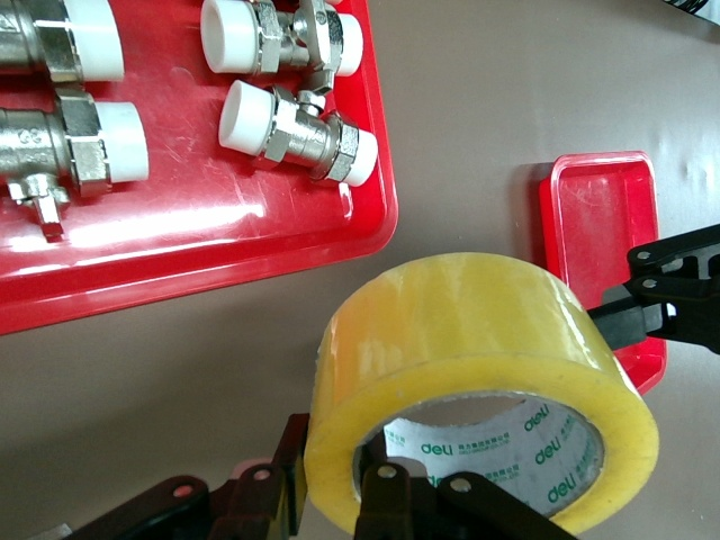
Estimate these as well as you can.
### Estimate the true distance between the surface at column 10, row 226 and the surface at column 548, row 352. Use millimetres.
About 261mm.

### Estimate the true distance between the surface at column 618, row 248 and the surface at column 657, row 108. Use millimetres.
About 270mm.

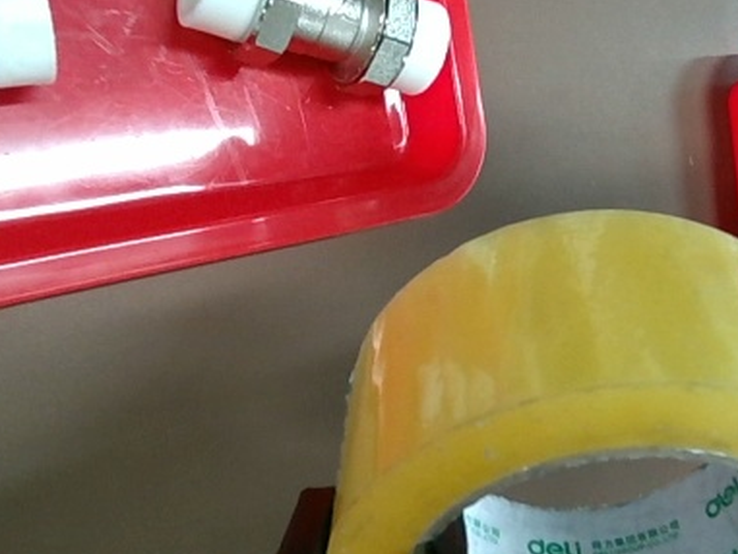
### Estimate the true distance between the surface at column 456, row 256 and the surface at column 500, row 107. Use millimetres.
About 249mm.

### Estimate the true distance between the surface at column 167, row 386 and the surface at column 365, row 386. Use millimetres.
About 168mm.

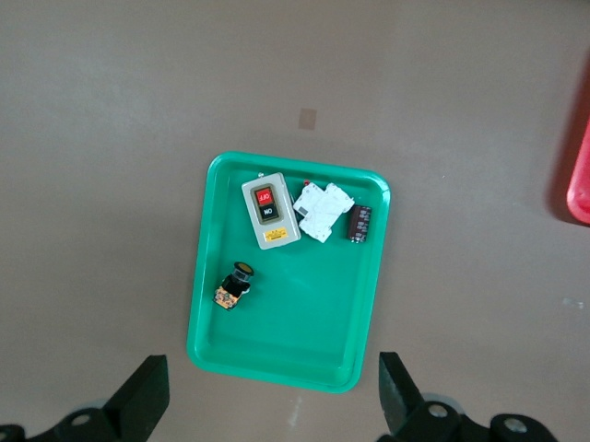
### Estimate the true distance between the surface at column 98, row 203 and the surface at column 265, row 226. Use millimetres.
About 278mm.

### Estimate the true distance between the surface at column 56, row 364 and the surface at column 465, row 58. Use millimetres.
About 791mm.

